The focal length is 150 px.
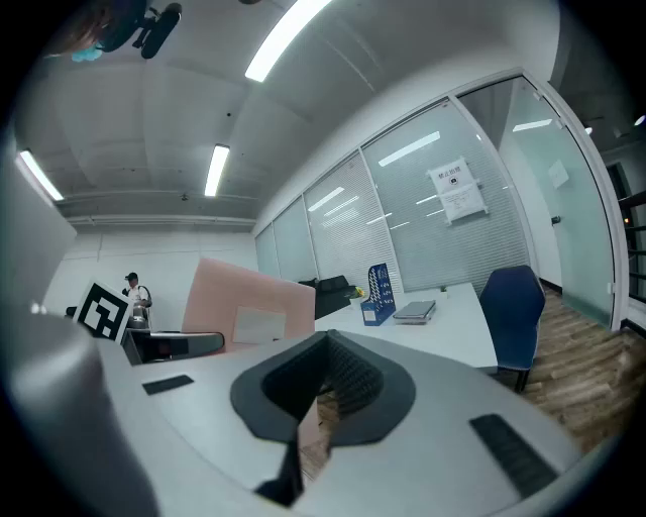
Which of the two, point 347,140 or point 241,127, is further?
point 241,127

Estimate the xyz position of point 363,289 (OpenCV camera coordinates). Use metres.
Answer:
(0.403, 0.341, 1.569)

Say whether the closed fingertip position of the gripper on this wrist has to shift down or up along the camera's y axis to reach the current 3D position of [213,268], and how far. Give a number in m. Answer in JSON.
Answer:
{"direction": "up", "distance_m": 0.036}

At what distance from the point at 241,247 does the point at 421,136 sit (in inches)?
155.26

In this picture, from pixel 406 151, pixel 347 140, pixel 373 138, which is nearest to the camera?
pixel 406 151

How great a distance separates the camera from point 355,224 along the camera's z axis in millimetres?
1612

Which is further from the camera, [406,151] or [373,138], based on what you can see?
[373,138]

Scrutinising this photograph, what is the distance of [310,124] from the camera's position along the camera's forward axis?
2001 millimetres

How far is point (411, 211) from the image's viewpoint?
120.7 cm

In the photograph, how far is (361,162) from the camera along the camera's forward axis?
1509mm

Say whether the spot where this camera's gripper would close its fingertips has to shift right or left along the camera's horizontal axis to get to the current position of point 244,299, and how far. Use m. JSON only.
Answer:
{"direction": "left", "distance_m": 0.127}

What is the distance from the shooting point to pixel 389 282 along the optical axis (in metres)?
0.895

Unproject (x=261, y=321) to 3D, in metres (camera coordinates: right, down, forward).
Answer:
(-0.108, 0.110, 0.237)

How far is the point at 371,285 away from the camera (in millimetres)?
893

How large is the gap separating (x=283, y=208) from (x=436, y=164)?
232.9 cm

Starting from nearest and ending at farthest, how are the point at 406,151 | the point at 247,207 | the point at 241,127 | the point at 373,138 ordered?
the point at 406,151
the point at 373,138
the point at 241,127
the point at 247,207

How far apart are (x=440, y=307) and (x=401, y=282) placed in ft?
1.995

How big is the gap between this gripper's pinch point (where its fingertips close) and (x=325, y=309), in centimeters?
159.7

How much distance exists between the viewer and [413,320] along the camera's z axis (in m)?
0.595

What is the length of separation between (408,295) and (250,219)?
3593mm

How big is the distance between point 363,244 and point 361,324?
0.940 meters

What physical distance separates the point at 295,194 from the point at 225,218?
186.6cm

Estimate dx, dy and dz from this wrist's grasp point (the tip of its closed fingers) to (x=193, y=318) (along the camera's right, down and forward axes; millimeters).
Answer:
(-180, 34, 60)

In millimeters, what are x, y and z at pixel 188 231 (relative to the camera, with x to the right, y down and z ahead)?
(-3220, -595, 2837)

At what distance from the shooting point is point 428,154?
3.389 ft

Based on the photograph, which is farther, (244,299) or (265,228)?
(265,228)

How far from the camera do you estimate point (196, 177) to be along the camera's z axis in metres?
2.502
